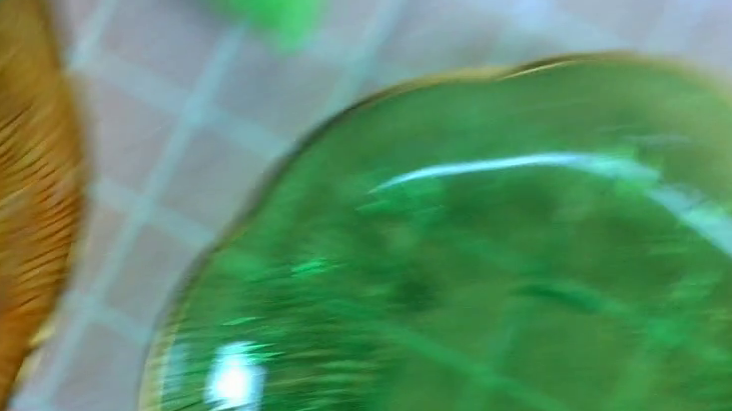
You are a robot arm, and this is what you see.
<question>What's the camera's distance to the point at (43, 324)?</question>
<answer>Estimated at 29.2 centimeters.</answer>
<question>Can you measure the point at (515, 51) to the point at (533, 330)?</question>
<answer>The distance is about 8.9 centimeters.</answer>
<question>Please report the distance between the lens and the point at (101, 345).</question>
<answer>Looks like 29.6 centimeters.</answer>
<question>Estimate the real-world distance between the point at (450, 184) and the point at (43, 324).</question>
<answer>It comes to 14.0 centimeters.</answer>
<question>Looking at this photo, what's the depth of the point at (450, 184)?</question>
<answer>Close to 27.9 centimeters.</answer>
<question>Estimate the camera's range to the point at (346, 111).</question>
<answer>I'd say 28.7 centimeters.</answer>
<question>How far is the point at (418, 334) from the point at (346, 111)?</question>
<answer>7.4 centimeters</answer>
